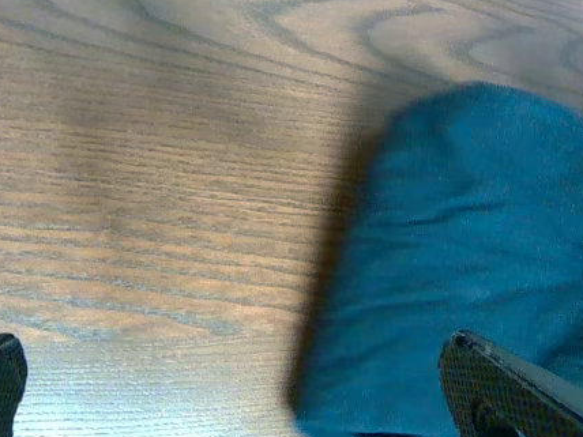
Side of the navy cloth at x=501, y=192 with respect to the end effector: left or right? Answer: right
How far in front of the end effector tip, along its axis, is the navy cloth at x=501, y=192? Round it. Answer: ~8 inches
